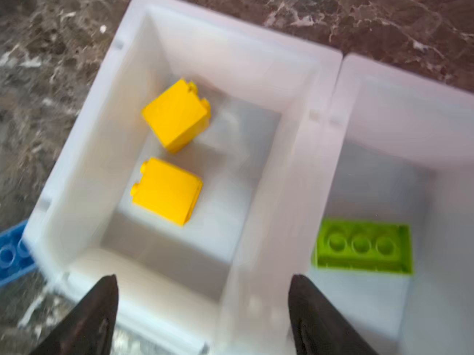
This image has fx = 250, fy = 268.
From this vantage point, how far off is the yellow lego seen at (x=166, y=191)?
around 16.4 centimeters
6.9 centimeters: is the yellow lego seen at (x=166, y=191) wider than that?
no
